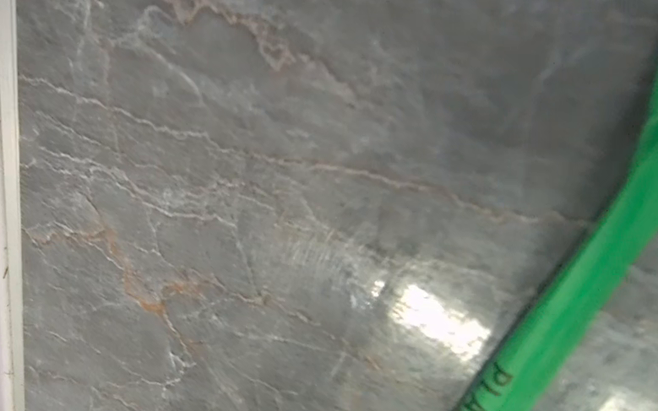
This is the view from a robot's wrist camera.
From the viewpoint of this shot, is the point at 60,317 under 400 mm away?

Yes.

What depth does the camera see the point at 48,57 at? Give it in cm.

15 cm.

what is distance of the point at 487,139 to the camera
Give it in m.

0.12 m.

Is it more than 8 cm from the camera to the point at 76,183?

Yes.

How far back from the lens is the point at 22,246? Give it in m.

0.18 m.

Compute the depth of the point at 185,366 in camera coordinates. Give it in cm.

17 cm.

